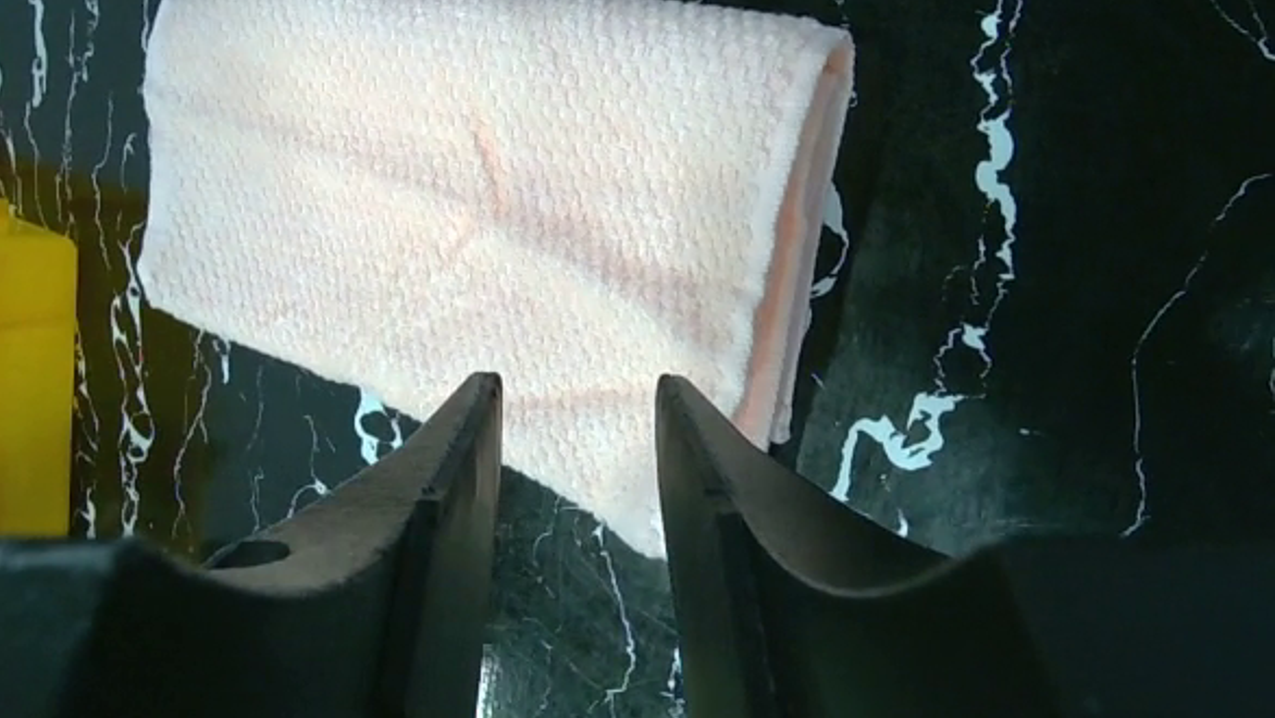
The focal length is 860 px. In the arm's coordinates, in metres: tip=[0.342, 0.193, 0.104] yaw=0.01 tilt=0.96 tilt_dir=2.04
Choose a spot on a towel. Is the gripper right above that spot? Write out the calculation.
Towel: at (421, 186)
Where the gripper would land: (727, 353)
Error right in the picture ≈ -0.103 m
Error up in the picture ≈ 0.045 m
Picture right, in the arm's axes = (cos(yaw), sin(yaw)) = (cos(0.01), sin(0.01)) = (1.000, 0.010)
Picture up, in the arm's axes = (-sin(yaw), cos(yaw)) = (-0.010, 1.000)
Move = error right × picture right + error up × picture up = -0.103 × (1.000, 0.010) + 0.045 × (-0.010, 1.000) = (-0.103, 0.044) m
Target = tip + move = (0.342, 0.193) + (-0.103, 0.044) = (0.239, 0.237) m
Length of the move = √((-0.103)² + 0.044²) = 0.112 m
Lined up (within 0.02 m)? 0.112 ≥ 0.02, so no
